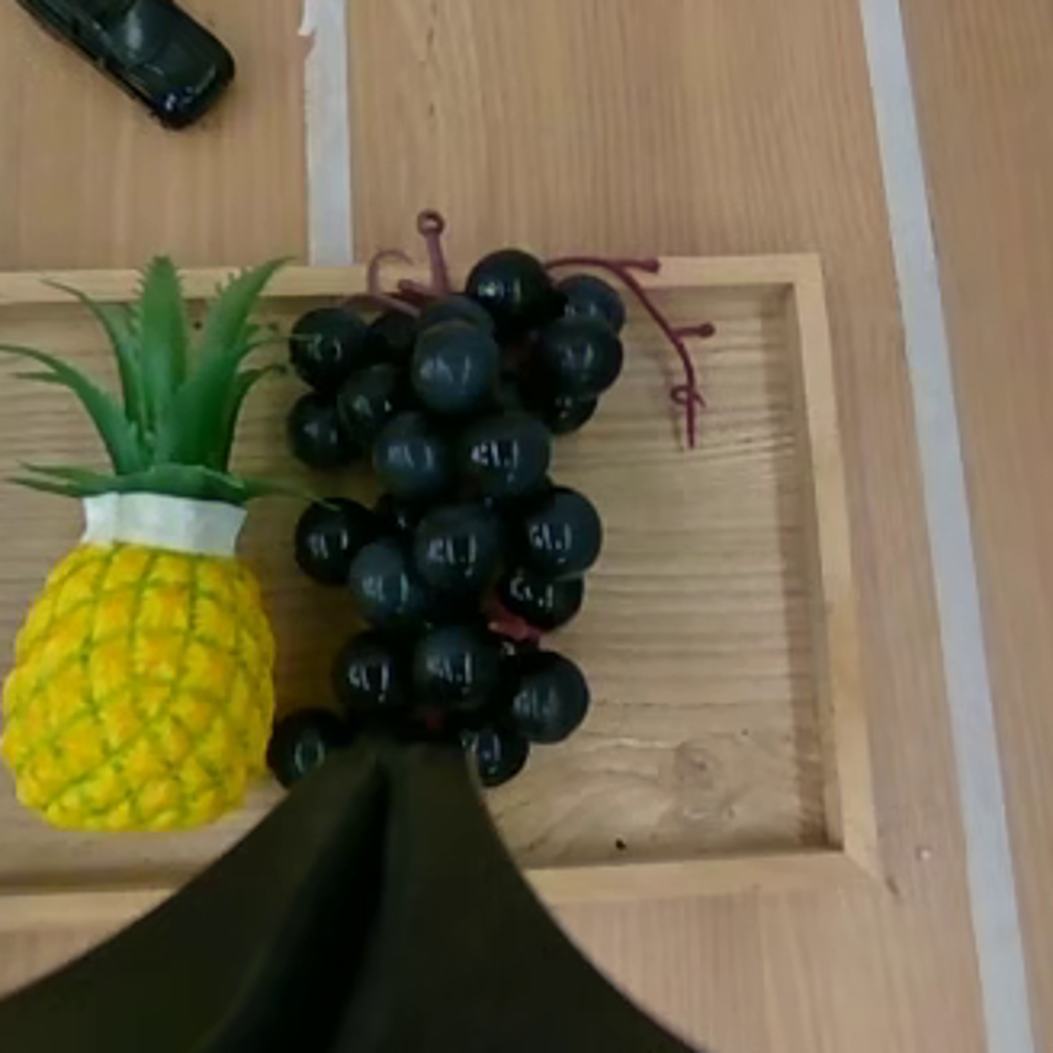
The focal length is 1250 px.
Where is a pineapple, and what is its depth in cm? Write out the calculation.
Location: (139, 685)
Edge pixels: (130, 830), (138, 294)
Apparent span = √((138 − 130)² + (830 − 294)²) = 536 px
Real span ≈ 11.6 cm
Depth = focal length × real span ÷ apparent span = 1250 × 11.6 ÷ 536 = 27.1 cm
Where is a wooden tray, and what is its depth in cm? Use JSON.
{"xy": [717, 768], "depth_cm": 31.8}
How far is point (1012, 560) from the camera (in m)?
0.340
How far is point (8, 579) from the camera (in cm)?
31.8
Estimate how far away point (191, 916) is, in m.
0.078
